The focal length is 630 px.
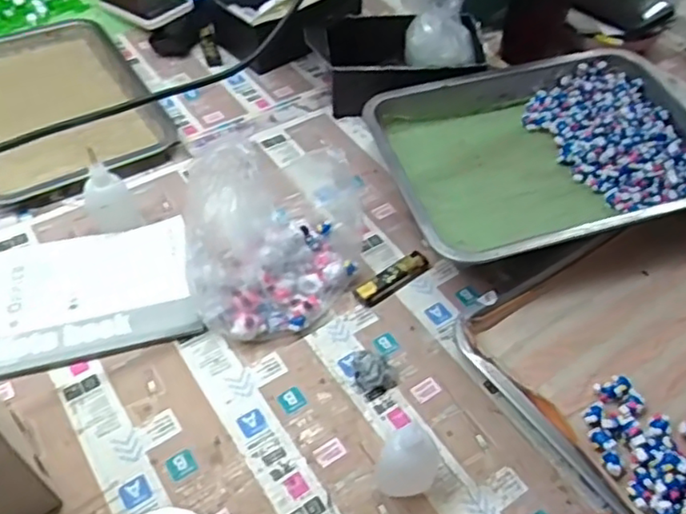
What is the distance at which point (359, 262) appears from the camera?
60.1cm

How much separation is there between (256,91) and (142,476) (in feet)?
1.547

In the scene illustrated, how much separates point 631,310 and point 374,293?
0.231m

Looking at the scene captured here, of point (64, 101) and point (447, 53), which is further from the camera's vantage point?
point (64, 101)

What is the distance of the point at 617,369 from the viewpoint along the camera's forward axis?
521 millimetres

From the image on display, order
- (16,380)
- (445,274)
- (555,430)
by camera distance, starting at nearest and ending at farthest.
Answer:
(555,430) < (16,380) < (445,274)

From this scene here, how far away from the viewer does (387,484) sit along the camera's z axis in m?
0.463

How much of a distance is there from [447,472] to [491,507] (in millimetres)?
41

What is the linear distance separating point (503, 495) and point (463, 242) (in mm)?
235

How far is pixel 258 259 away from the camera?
0.566m

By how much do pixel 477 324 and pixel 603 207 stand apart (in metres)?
0.183

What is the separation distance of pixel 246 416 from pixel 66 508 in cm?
13.8

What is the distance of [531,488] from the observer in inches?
18.35

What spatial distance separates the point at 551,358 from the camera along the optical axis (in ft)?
1.730

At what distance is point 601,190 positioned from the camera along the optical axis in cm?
60.3

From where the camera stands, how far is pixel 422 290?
586mm

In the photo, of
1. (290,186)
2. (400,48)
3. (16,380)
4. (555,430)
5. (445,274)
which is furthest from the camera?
(400,48)

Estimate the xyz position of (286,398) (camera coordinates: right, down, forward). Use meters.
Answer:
(-0.046, 0.115, 0.517)

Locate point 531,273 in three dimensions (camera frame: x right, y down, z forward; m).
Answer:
(0.176, 0.016, 0.578)

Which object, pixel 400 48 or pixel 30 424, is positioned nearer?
pixel 30 424

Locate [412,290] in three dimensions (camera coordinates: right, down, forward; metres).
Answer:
(0.065, 0.031, 0.585)

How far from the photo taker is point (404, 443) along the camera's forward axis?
0.422 m

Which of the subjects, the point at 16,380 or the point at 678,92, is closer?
the point at 16,380
